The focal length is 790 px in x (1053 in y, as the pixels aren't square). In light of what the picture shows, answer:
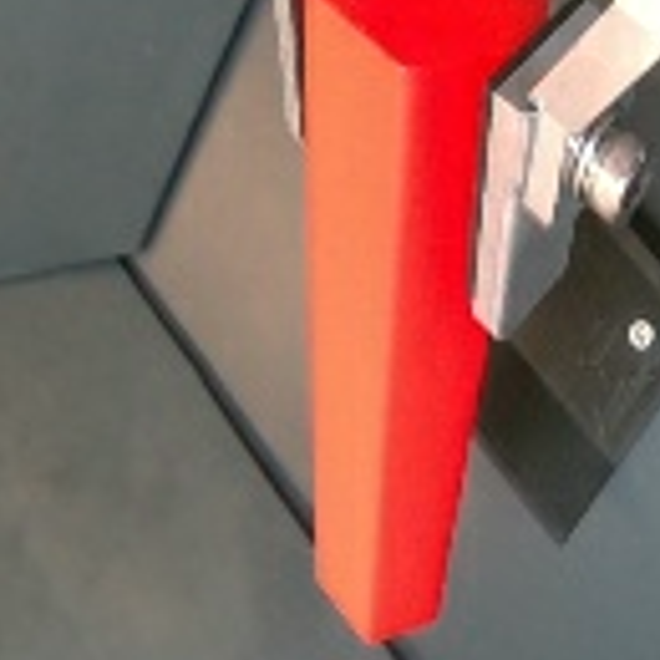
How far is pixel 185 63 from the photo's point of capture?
0.459m

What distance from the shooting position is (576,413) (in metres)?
0.372

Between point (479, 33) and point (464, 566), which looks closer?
point (479, 33)

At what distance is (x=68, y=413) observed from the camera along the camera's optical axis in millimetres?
487

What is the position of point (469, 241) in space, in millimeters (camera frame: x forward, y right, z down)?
(134, 24, -11)

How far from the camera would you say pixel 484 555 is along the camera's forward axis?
41.3 centimetres

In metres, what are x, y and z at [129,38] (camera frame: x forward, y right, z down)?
(0.451, -0.111, -0.122)

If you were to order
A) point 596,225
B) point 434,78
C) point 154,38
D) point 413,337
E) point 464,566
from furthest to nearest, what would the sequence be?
1. point 154,38
2. point 464,566
3. point 596,225
4. point 413,337
5. point 434,78

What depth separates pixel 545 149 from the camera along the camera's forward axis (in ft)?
0.338

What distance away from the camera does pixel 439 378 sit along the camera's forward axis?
0.519 ft

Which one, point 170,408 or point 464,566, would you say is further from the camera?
point 170,408

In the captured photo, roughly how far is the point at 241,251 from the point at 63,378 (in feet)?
0.413

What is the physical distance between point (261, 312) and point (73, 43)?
0.503 ft

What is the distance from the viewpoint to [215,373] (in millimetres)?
498

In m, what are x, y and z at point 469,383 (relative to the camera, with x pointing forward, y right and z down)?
(0.165, 0.029, 0.008)

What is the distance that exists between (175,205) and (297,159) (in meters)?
0.093

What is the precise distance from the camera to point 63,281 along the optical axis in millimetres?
520

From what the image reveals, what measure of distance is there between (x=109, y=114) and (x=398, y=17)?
1.267 feet

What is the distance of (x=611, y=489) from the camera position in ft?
1.226

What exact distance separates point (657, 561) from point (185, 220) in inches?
12.08

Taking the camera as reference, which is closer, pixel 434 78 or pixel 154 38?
pixel 434 78

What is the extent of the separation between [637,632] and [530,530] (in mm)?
62

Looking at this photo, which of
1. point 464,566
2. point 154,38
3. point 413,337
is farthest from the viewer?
point 154,38
